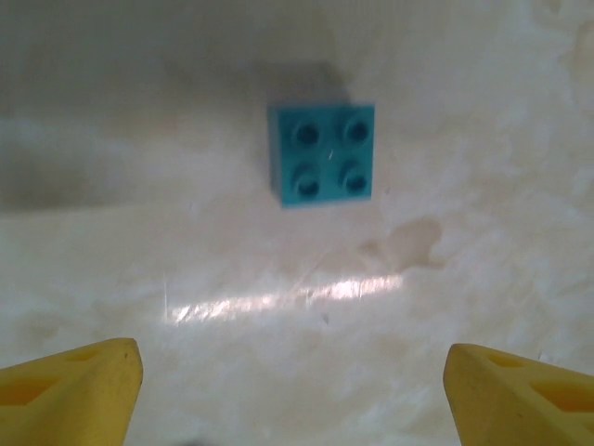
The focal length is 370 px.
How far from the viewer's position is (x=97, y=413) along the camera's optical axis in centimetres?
7.5

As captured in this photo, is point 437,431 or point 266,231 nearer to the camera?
point 266,231

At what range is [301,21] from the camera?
0.119 metres

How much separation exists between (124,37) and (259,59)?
0.136 feet

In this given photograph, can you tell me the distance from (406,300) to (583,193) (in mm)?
100

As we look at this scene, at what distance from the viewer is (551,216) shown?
174 mm

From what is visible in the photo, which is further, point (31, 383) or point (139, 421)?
point (139, 421)

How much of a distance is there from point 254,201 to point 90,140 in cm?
5.8

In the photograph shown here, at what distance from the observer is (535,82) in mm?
147

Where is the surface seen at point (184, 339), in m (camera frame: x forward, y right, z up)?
(0.151, -0.044, -0.047)

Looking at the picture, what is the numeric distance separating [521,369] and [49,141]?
142mm

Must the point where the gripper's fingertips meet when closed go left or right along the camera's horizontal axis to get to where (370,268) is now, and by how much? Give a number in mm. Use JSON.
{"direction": "right", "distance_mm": 34}

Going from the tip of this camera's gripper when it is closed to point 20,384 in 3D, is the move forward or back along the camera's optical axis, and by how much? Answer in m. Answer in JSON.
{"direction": "back", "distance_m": 0.023}

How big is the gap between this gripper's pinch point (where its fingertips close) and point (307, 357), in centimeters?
8.0

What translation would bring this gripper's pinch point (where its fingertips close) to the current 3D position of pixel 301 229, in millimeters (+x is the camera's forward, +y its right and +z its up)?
(52, 3, 33)

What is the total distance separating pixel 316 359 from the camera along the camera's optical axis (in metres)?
0.171

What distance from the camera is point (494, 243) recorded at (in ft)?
0.563

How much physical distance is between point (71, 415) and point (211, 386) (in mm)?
103

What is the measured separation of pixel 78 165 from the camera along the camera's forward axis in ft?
0.390

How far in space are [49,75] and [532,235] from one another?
8.15 inches

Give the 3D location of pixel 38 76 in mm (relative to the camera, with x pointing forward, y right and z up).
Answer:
(108, -75, 45)

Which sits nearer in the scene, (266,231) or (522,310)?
(266,231)

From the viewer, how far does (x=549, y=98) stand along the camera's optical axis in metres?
0.151

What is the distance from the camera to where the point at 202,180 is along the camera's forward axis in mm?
130

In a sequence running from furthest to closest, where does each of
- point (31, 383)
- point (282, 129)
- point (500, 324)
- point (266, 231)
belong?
1. point (500, 324)
2. point (266, 231)
3. point (282, 129)
4. point (31, 383)

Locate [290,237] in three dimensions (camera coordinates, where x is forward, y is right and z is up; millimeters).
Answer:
(146, 0, -4)

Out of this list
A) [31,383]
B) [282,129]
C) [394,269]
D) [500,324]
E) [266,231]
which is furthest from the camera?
[500,324]
